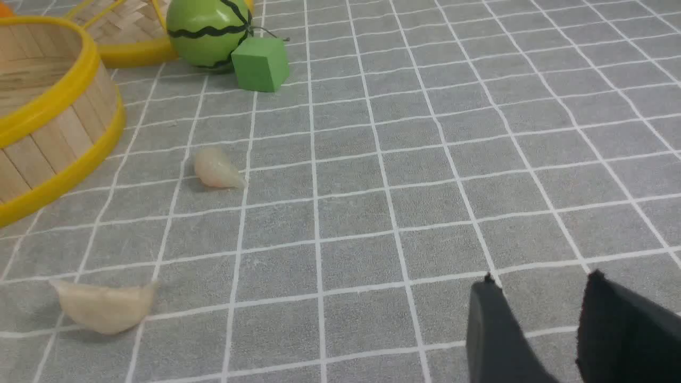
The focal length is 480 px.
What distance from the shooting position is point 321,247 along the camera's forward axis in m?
0.294

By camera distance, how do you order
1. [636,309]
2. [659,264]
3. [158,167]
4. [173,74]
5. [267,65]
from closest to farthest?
[636,309]
[659,264]
[158,167]
[267,65]
[173,74]

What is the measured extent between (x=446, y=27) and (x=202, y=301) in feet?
1.208

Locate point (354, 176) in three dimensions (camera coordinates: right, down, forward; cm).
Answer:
(0.2, -1.7, 33.8)

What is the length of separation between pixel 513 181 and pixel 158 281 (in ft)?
0.761

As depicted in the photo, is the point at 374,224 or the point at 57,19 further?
the point at 57,19

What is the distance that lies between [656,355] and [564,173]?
0.259 m

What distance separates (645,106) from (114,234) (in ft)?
1.282

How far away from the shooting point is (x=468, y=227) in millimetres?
295

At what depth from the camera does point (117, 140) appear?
0.396 m

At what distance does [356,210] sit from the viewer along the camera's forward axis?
1.032ft

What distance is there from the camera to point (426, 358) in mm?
236

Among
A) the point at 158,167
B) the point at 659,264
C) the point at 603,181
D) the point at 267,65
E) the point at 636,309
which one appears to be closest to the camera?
the point at 636,309

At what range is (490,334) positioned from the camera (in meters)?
0.090

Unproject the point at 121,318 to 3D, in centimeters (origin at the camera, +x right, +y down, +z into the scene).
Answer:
(-12.0, 6.2, 25.3)

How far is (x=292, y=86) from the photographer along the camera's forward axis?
0.435m

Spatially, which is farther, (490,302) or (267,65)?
(267,65)

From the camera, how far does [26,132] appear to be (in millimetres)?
317

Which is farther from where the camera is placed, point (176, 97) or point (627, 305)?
point (176, 97)

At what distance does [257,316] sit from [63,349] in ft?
0.342

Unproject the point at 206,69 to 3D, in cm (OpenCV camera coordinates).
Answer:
(-13.8, -12.5, 46.4)

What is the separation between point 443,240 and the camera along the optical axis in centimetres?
29.0

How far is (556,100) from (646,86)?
0.238ft
